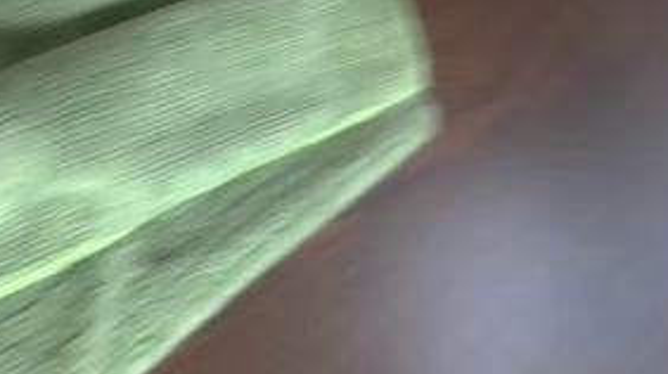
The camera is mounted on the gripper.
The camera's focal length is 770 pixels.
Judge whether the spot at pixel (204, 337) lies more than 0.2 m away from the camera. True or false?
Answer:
True
